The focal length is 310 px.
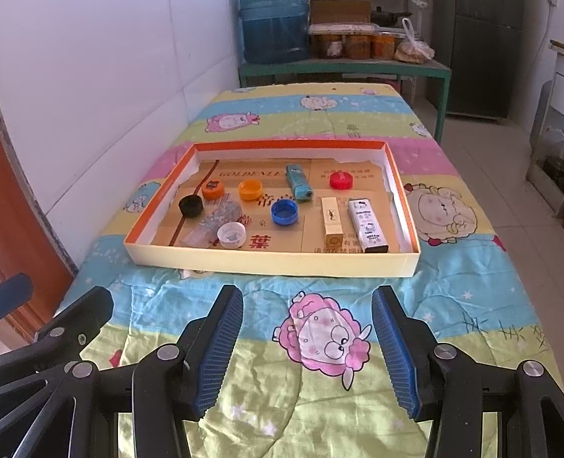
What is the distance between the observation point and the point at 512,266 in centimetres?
26.5

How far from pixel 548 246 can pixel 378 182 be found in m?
1.06

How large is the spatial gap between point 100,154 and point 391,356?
1.415ft

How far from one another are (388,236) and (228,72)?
33.00 inches

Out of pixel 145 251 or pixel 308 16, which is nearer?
pixel 145 251

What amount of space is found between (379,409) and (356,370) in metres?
0.04

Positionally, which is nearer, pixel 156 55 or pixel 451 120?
pixel 156 55

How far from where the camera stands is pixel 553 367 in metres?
0.17

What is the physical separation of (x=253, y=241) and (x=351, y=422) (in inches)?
8.20

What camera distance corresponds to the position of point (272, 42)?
3.256ft

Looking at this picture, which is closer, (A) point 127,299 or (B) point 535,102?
(A) point 127,299

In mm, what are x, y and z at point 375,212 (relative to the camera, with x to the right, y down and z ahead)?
(108, -18, 346)

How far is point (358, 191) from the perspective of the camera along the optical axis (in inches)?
14.81

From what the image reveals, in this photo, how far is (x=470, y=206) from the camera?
1.128ft

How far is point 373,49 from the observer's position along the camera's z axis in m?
1.00

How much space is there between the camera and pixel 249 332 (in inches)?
9.85

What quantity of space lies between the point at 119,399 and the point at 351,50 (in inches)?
48.09

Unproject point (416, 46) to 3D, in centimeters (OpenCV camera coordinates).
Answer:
(49.7, -68.8, 92.6)

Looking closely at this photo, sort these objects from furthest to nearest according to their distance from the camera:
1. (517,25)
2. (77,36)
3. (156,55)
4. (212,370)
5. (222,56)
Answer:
(517,25) > (222,56) > (156,55) > (77,36) > (212,370)

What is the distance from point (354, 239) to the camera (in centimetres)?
32.0

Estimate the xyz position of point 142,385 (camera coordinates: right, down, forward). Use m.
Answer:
(-0.037, 0.040, 0.066)

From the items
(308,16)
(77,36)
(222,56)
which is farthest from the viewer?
(308,16)

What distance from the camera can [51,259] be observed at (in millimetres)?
286
